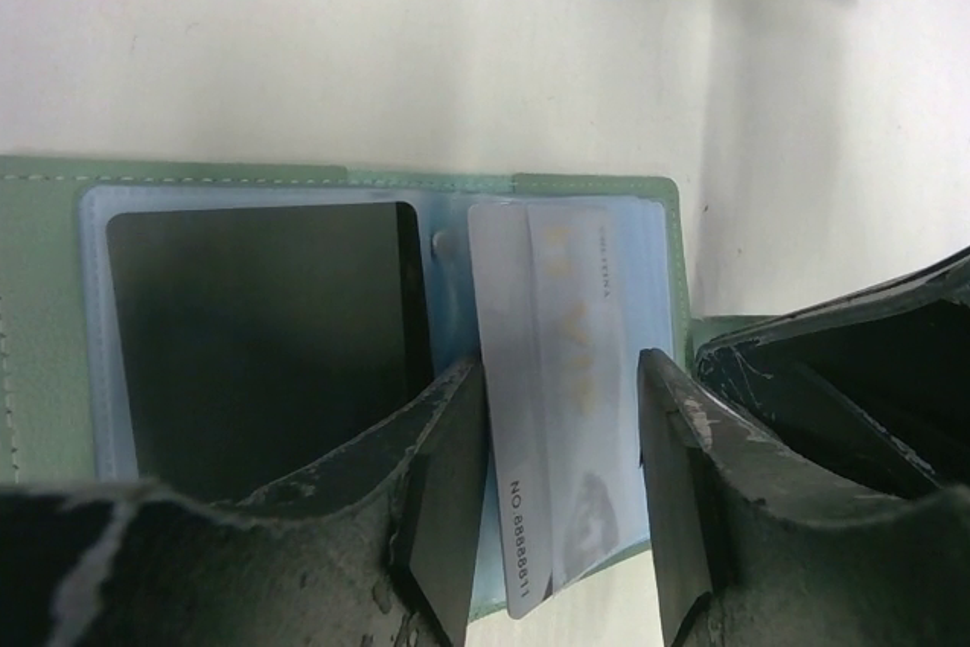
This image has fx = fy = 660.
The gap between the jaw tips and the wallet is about 10.1 centimeters.
